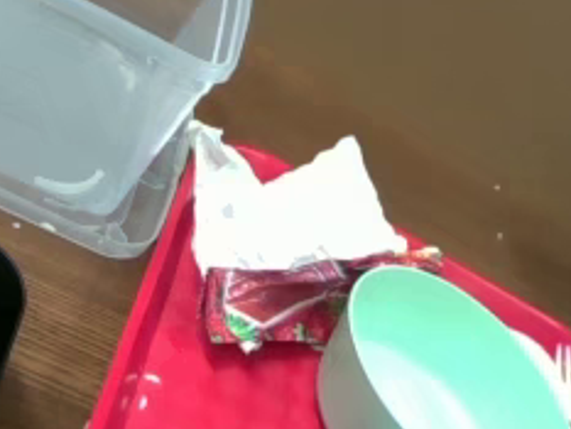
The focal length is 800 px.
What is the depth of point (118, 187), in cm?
35.1
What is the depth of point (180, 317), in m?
0.35
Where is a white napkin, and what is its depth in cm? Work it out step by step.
Position in the image: (292, 221)
Opposite edges: (196, 197), (375, 192)
Size in the image = sqrt((375 - 196)^2 + (197 - 192)^2) = 179 px
Actual size: about 9.5 cm
Depth = focal length * actual size / size in the image = 800 * 9.5 / 179 = 42.5 cm
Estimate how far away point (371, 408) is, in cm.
31.1
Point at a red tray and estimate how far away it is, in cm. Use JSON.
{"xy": [202, 400], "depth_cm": 32.2}
